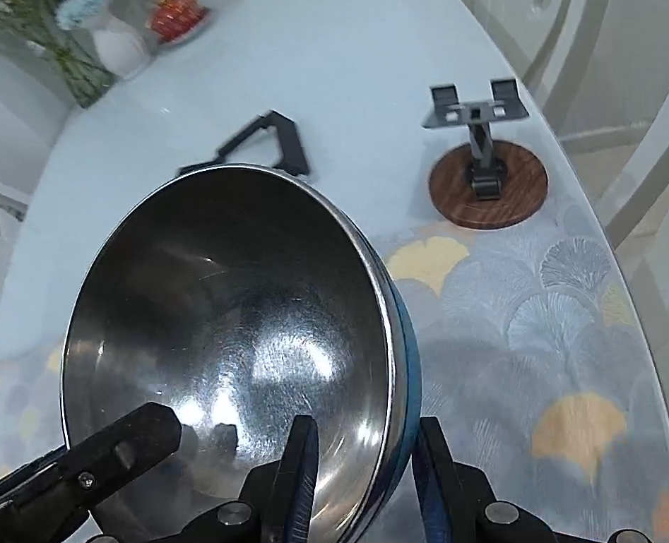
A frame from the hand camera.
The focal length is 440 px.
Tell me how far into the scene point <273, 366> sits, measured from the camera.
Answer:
155mm
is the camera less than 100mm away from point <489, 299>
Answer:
Nope
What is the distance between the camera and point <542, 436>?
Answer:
210mm
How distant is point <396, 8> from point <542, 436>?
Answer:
537mm
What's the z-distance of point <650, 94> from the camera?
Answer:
914mm
